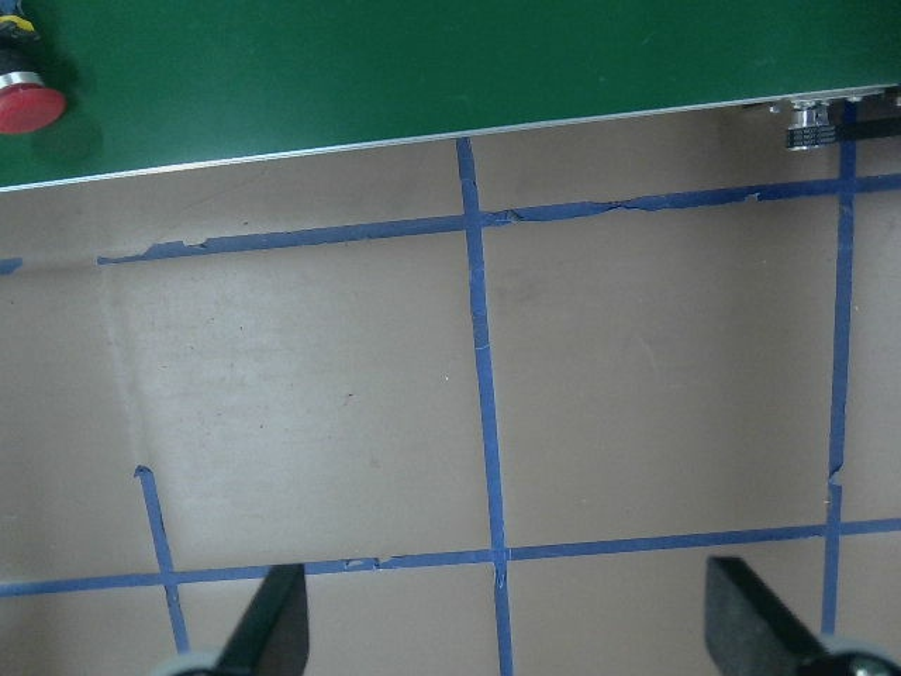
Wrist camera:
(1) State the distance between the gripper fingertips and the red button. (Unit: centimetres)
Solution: 33.0 cm.
